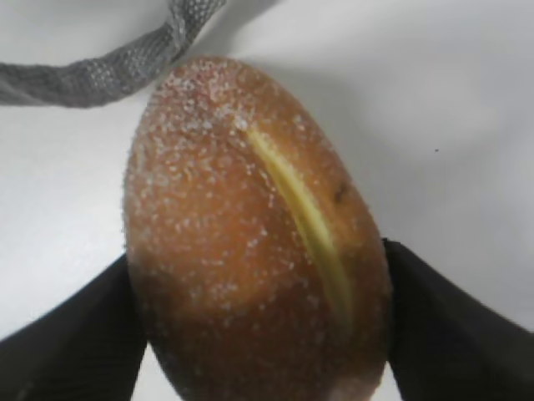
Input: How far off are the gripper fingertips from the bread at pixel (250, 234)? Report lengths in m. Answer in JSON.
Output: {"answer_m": 0.040}
